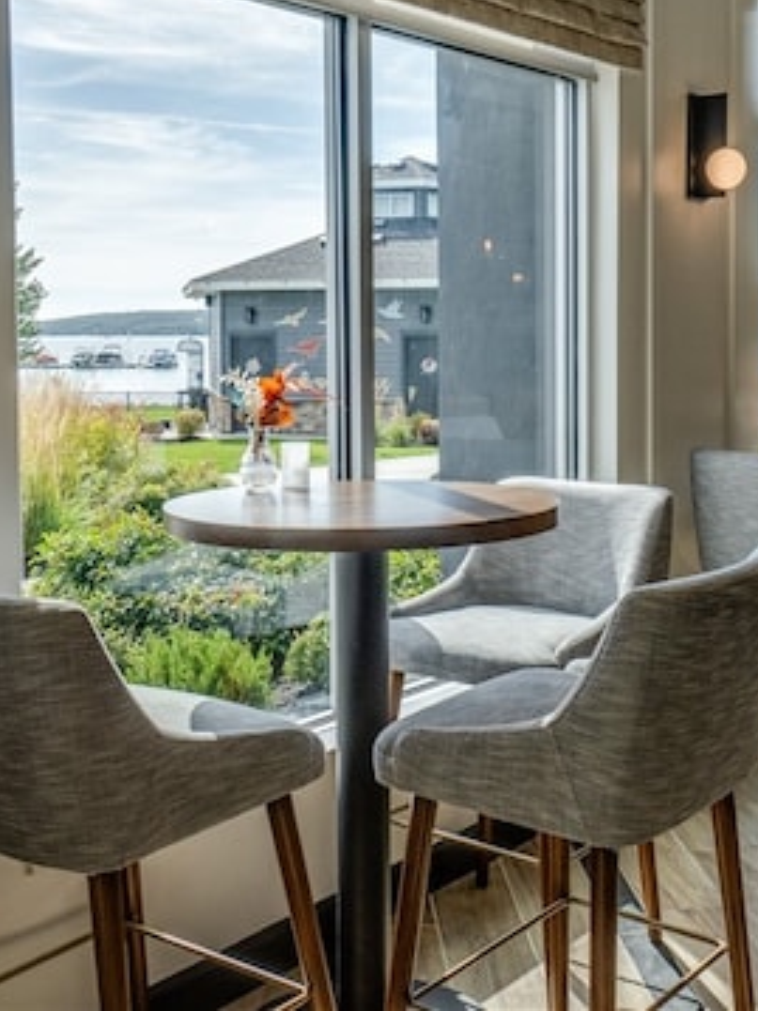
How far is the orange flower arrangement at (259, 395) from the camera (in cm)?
240.8
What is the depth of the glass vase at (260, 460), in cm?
241.6
